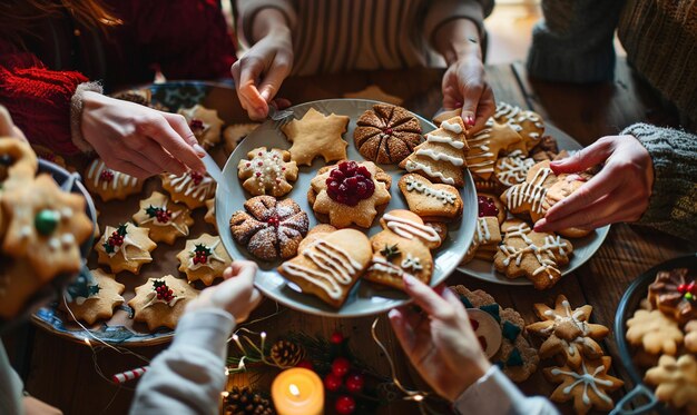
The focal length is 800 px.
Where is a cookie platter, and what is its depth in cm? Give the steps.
Position in the image: (298, 193)
Endpoints: (223, 170), (457, 266)
Span in pixels = √((457 − 223)² + (266 − 170)²) = 253 px
Physical span ≈ 26.5 cm
Distance = focal length × physical span ÷ span in pixels = 800 × 26.5 ÷ 253 = 83.8 cm
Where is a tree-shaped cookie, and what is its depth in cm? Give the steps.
Position in the image: (441, 154)
Endpoints: (424, 175), (463, 124)
Span in pixels = √((463 − 424)² + (175 − 124)²) = 64 px
Physical span ≈ 7.1 cm
Distance = focal length × physical span ÷ span in pixels = 800 × 7.1 ÷ 64 = 88.8 cm
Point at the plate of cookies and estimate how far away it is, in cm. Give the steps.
Position in the image: (349, 204)
Endpoints: (217, 219), (473, 190)
Span in pixels = √((473 − 217)² + (219 − 190)²) = 258 px
Physical span ≈ 27.5 cm
Distance = focal length × physical span ÷ span in pixels = 800 × 27.5 ÷ 258 = 85.3 cm
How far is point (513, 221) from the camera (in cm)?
94.8
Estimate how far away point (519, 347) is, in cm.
85.8
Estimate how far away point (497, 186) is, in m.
0.977
